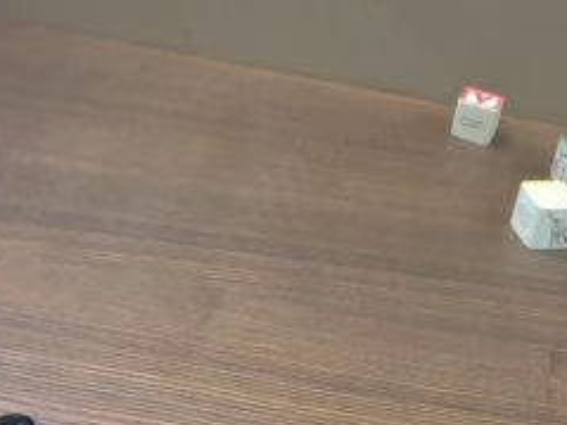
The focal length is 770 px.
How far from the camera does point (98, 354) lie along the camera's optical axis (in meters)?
0.351

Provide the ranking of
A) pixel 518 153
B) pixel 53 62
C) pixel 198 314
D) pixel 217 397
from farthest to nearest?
pixel 53 62, pixel 518 153, pixel 198 314, pixel 217 397

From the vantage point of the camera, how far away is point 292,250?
42.7cm

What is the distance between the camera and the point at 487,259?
0.432 m

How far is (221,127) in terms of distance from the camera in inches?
21.36

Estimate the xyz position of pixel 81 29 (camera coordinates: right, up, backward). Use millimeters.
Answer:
(-160, 150, -661)

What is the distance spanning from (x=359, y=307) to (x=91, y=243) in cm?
14.1

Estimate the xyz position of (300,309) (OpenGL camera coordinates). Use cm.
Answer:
(1.0, -4.7, -38.5)

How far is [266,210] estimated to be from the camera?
457mm

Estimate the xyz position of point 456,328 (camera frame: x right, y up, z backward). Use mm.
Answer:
(87, -58, -380)

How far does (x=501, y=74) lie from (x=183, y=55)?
25.7 cm

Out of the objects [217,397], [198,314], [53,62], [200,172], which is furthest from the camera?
[53,62]

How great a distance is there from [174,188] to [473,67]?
0.270 metres

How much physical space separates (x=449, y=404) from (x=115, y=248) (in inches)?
7.40

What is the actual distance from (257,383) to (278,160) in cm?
19.8

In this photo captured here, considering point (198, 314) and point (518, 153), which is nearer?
point (198, 314)

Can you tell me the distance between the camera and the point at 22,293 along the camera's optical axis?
0.382 meters

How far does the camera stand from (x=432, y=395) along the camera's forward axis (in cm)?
34.1

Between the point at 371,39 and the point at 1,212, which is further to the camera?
the point at 371,39

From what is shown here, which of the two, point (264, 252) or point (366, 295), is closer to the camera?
point (366, 295)

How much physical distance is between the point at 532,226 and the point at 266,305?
0.550ft

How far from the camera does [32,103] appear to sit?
1.783 ft

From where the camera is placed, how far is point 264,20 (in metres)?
0.620
